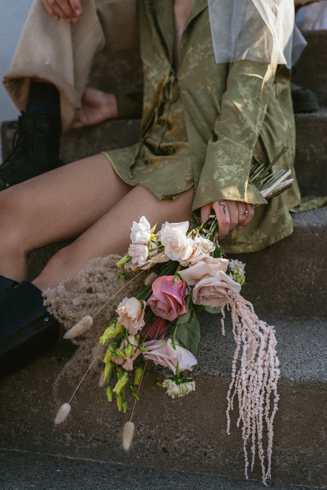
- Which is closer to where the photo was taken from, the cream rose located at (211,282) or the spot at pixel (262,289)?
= cream rose located at (211,282)
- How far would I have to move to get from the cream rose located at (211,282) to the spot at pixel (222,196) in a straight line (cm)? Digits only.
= 22.7
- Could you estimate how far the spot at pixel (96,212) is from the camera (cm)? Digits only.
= 114.7
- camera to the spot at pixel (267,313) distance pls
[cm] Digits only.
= 123.2
